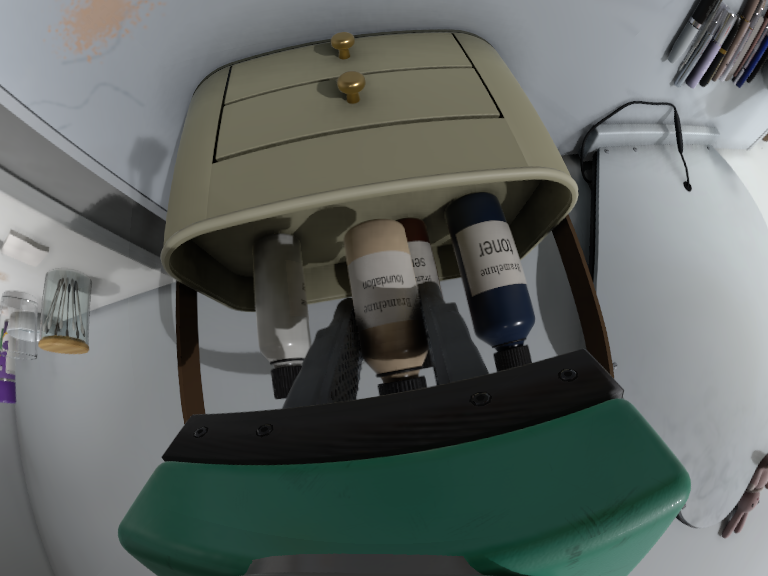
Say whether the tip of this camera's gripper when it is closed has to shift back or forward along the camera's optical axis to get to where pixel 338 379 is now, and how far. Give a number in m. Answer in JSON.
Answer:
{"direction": "back", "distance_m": 0.074}

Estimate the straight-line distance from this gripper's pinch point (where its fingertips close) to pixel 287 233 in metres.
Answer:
0.095

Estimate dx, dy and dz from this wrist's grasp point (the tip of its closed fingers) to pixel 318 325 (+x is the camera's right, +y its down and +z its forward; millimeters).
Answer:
(-75, 28, 159)

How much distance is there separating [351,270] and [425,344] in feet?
0.170

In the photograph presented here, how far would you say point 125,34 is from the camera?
0.376 feet

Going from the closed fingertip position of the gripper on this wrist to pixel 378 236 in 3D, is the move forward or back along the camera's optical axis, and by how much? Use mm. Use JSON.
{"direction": "back", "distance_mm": 25}

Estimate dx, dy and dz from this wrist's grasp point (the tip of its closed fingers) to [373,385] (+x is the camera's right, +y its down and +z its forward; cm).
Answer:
(-1.5, 8.7, 13.5)

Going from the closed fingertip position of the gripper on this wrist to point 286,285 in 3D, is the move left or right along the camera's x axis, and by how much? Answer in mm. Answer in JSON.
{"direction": "left", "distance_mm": 67}

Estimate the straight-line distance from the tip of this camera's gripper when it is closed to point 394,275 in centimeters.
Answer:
3.6

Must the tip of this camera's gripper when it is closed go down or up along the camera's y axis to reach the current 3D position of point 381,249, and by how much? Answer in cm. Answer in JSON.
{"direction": "up", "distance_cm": 3.1}

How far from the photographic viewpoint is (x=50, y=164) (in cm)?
18.4

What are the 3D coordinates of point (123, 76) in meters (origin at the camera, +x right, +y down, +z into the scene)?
(-0.184, -0.150, 0.143)

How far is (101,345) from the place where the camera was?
38.8 centimetres

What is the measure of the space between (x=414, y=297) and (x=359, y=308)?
0.027 metres

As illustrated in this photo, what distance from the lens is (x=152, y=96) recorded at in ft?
0.561

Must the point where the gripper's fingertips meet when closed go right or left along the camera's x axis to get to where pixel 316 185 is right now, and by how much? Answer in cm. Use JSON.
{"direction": "left", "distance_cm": 3.4}

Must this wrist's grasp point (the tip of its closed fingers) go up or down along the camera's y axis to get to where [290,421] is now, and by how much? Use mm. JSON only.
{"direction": "down", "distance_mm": 20}

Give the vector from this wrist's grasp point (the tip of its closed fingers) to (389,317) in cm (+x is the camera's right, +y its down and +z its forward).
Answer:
(-0.2, 0.1, -3.7)

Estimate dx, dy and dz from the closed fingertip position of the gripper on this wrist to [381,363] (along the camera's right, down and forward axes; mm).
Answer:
(-5, 23, -37)

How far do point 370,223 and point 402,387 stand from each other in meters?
0.081
